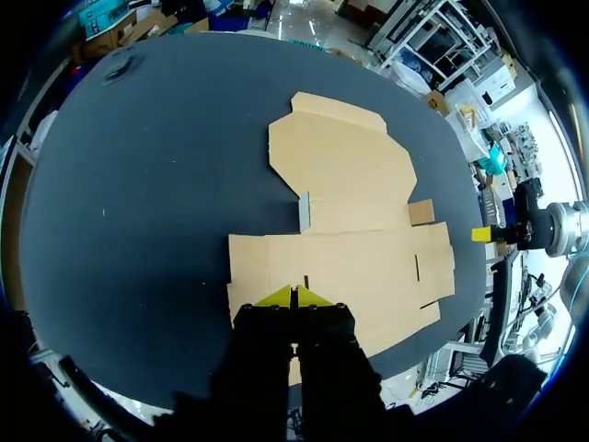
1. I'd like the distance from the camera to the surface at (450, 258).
25.4 centimetres
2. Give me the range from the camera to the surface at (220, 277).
17.6 centimetres
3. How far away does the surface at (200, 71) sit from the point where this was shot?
22.8 centimetres
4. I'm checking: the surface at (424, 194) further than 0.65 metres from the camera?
no
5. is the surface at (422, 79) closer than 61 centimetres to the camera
no
